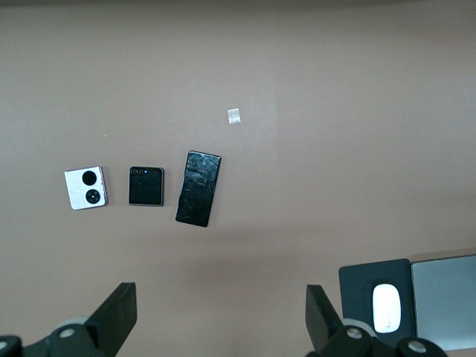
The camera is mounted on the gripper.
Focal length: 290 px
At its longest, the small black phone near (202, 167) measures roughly 16 centimetres.
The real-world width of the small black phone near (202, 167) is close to 7 centimetres.
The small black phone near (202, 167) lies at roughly 62 centimetres from the camera.
